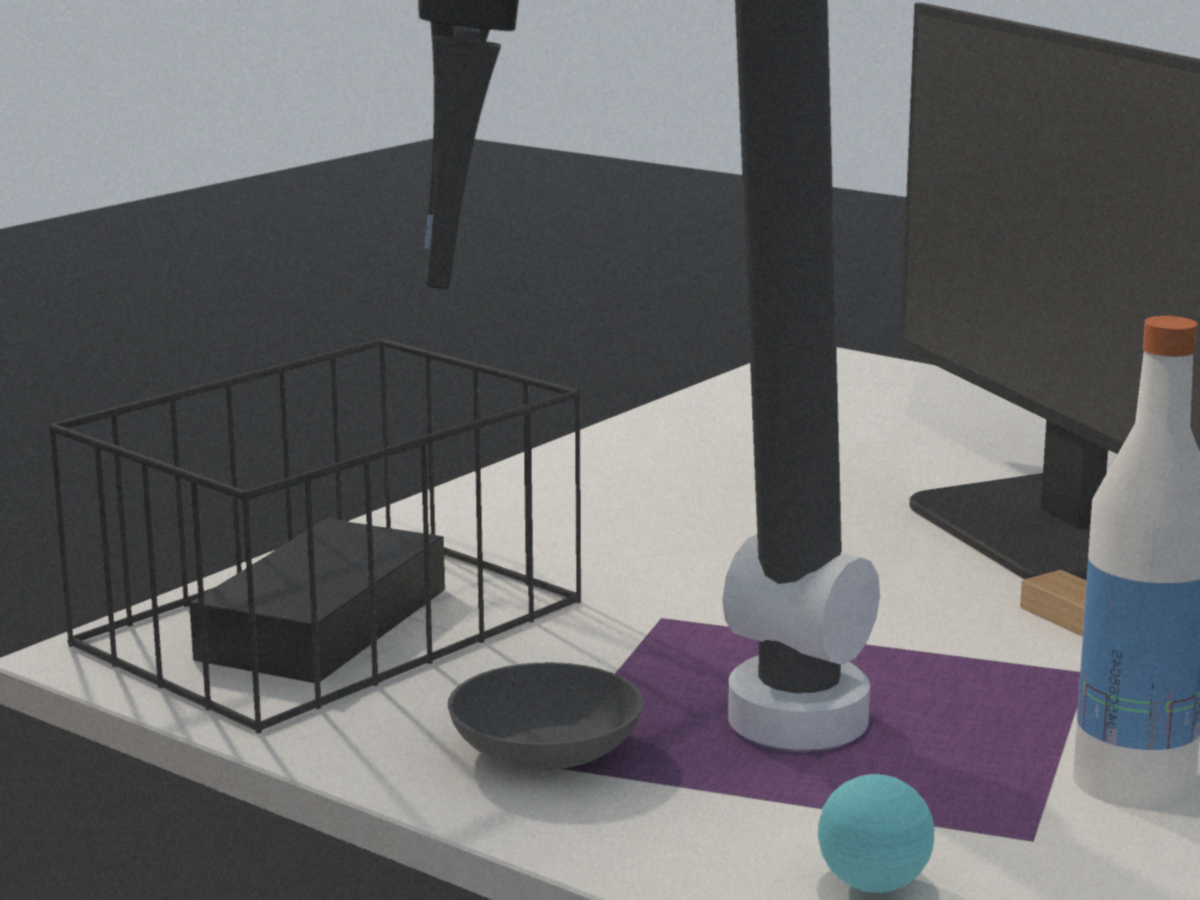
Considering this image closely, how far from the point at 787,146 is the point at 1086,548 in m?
0.600

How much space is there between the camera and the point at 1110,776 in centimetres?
134.1

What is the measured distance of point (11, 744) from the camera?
298.7cm

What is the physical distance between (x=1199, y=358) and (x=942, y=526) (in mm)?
299

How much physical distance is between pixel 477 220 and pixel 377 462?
2233 mm

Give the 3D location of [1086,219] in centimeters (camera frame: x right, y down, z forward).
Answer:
(38.4, -18.2, 170.6)

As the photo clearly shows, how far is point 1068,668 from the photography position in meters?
1.543

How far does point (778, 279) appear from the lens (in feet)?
4.319

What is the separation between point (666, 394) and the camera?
459.0cm

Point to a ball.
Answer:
[876,833]

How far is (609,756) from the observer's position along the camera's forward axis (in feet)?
4.627

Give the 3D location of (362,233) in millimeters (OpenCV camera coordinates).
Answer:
(-672, -613, 6119)

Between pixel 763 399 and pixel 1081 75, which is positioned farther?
pixel 1081 75

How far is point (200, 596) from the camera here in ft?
4.772

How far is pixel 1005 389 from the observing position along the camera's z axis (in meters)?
1.847

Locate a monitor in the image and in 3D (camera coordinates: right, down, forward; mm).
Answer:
(1046, 253), at (364, -160, 1764)

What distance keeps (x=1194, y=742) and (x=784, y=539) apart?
283 millimetres

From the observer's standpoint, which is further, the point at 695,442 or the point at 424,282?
the point at 424,282

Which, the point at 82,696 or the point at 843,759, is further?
the point at 82,696
